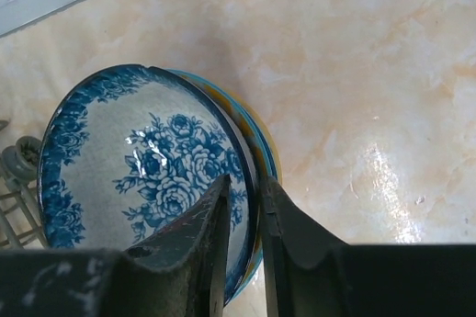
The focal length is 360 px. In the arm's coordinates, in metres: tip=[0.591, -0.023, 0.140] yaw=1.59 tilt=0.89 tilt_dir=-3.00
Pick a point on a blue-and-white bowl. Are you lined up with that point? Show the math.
Blue-and-white bowl: pixel (138, 141)
Where the gripper would land if lowered vertically: (246, 180)
Offset right in the image ≈ -0.065 m
Offset up in the image ≈ 0.014 m
Image right, in the arm's axes = (cos(yaw), sin(yaw)) = (cos(1.59), sin(1.59)) = (-0.019, 1.000)
Image up, in the arm's axes = (-sin(yaw), cos(yaw)) = (-1.000, -0.019)
Move = offset right · image right + offset up · image up = -0.065 · (-0.019, 1.000) + 0.014 · (-1.000, -0.019) = (-0.013, -0.065) m
New position = tip + move = (0.591, -0.023) + (-0.013, -0.065) = (0.578, -0.088) m
Distance to move = √((-0.013)² + (-0.065)²) = 0.066 m
Lined up (within 0.02 m)? 0.066 ≥ 0.02, so no
